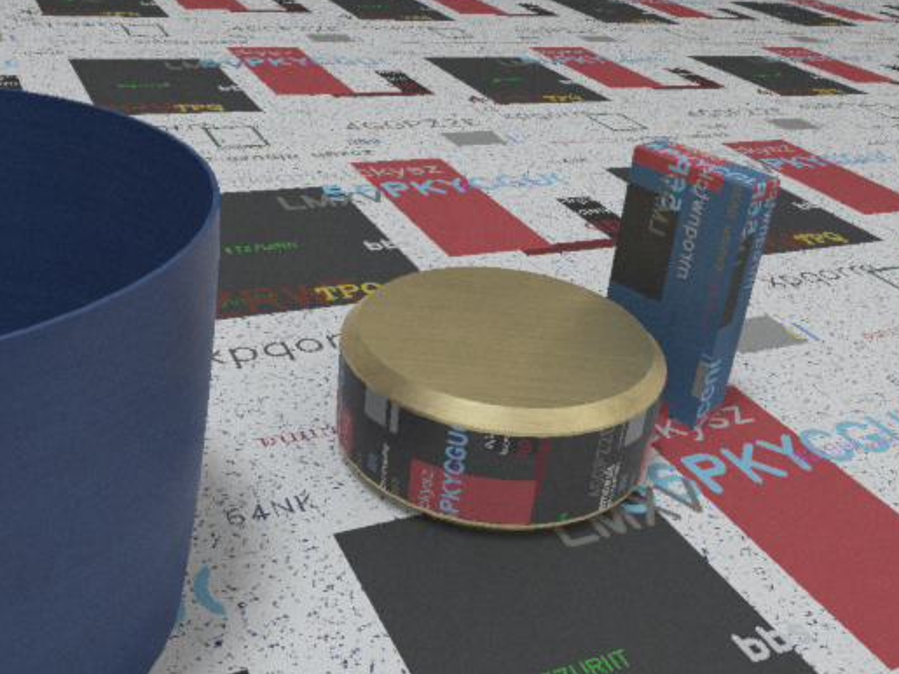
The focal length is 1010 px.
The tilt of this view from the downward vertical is 62 degrees.
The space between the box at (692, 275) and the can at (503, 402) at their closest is 0.9 centimeters.
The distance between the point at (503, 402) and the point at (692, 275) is 8.0 centimeters.
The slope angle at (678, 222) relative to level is 90 degrees.
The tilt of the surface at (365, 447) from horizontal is 90 degrees.
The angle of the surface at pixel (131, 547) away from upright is 6 degrees.
